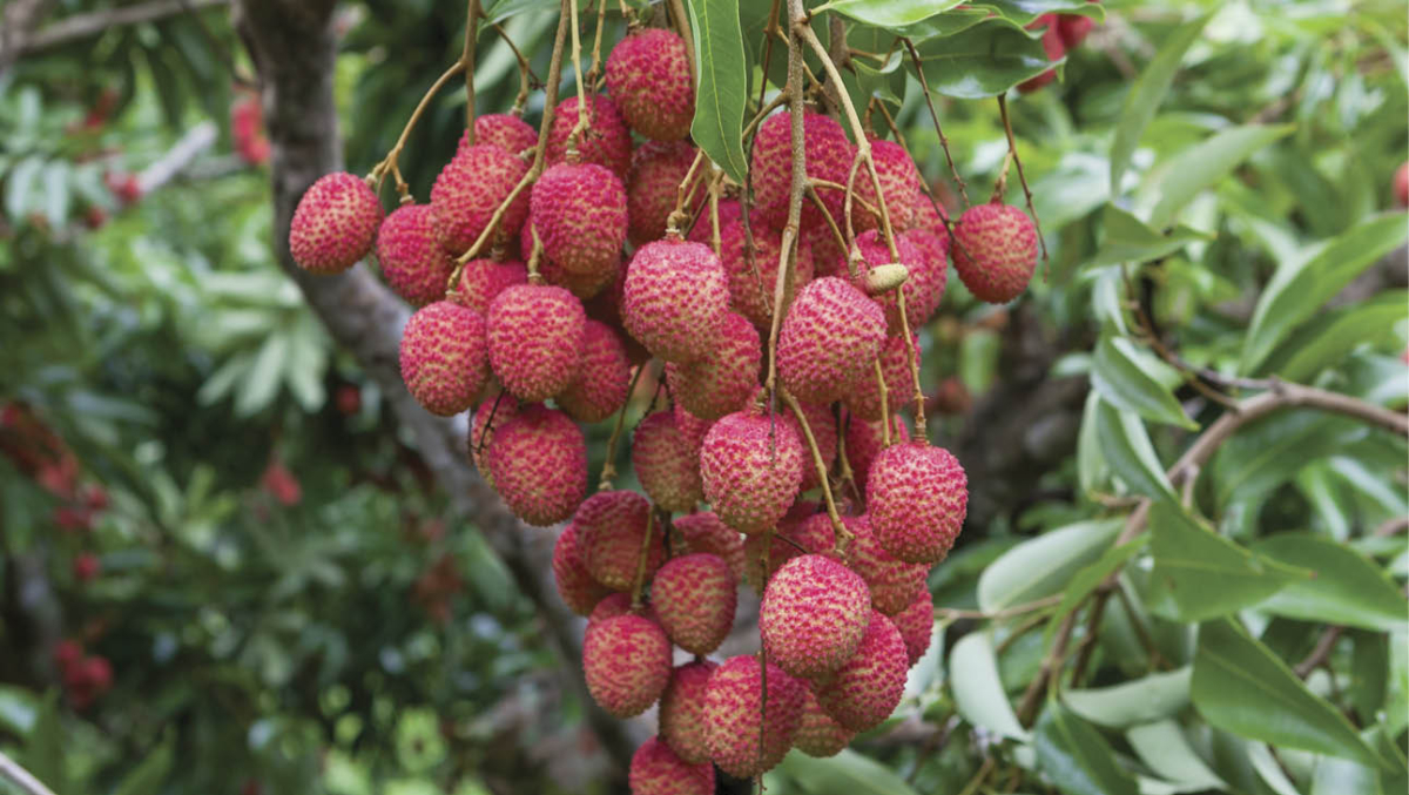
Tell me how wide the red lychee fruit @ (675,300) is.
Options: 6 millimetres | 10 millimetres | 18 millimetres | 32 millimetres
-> 32 millimetres
